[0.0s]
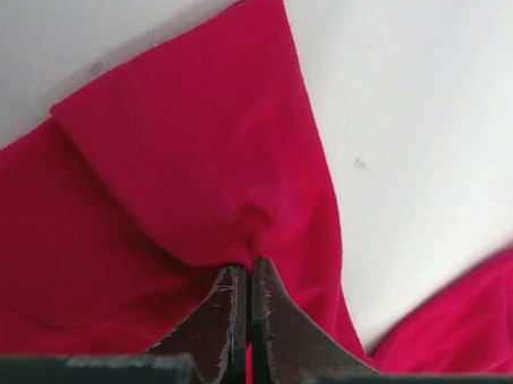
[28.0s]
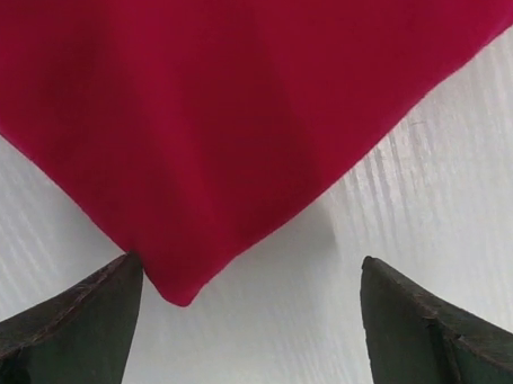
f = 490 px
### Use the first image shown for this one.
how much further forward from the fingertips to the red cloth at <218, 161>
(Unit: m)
0.018

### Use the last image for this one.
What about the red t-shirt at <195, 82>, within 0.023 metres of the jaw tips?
no

